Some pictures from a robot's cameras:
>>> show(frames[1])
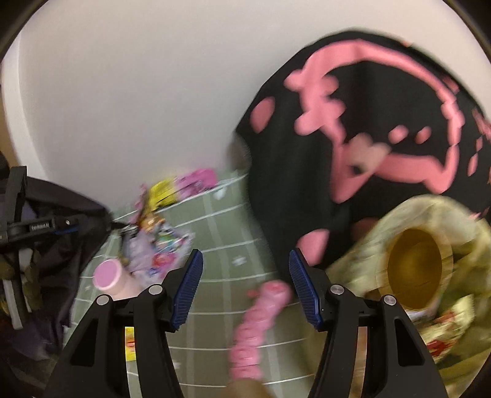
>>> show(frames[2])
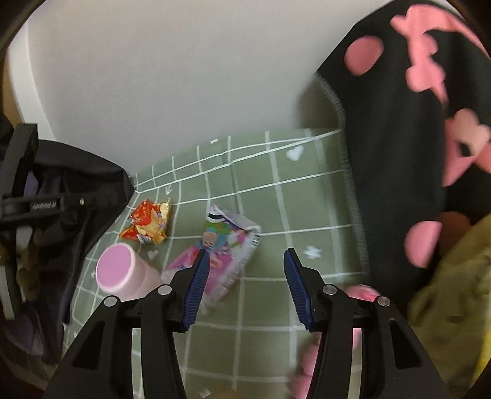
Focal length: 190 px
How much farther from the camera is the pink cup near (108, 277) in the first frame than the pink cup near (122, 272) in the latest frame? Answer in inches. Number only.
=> 2.3
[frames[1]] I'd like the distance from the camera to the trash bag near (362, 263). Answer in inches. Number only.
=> 4.7
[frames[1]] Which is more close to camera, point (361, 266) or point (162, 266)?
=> point (361, 266)
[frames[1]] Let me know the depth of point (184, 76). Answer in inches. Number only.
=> 8.4
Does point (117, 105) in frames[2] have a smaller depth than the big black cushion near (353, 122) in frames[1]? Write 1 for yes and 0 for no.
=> 0
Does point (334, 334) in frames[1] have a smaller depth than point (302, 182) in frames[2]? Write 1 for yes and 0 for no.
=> 1
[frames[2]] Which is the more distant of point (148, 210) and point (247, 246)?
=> point (148, 210)
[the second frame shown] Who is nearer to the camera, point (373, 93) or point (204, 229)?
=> point (373, 93)
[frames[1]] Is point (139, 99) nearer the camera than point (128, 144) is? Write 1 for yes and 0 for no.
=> 1
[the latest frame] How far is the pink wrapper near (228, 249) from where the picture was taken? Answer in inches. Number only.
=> 7.5
